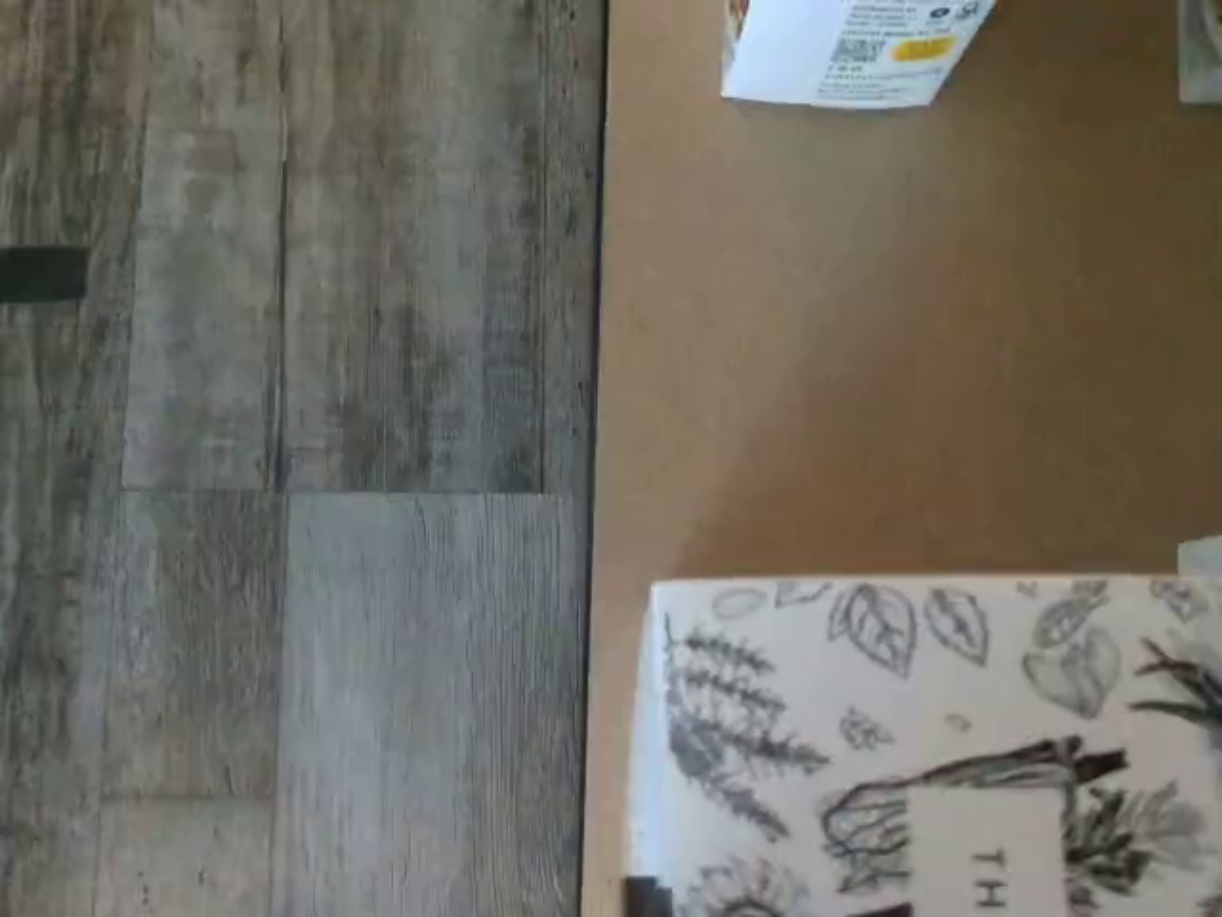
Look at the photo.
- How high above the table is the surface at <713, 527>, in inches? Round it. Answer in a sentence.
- Its height is 0 inches.
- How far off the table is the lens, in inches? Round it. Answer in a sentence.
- The camera is at 12 inches.
